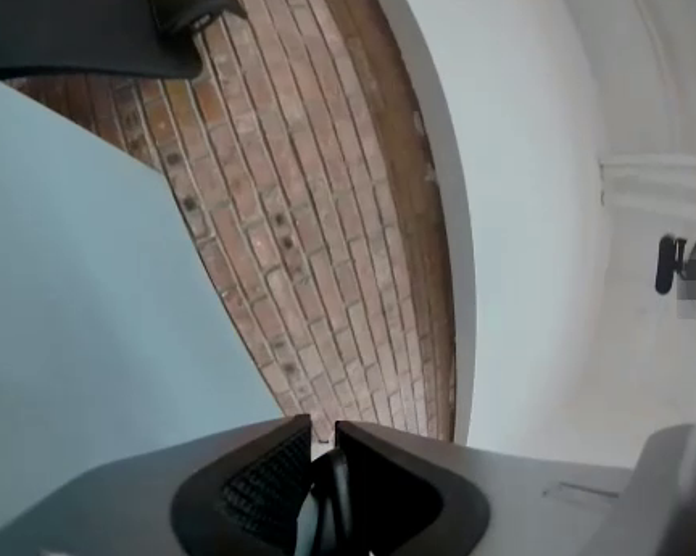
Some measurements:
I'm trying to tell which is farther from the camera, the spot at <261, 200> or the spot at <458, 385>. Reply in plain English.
Looks like the spot at <458, 385>.
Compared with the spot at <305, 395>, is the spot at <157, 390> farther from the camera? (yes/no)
no
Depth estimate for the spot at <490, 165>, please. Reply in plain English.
Looks like 0.630 m.
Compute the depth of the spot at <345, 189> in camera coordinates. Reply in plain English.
0.622 m, roughly.
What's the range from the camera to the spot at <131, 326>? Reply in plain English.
0.170 m, roughly.
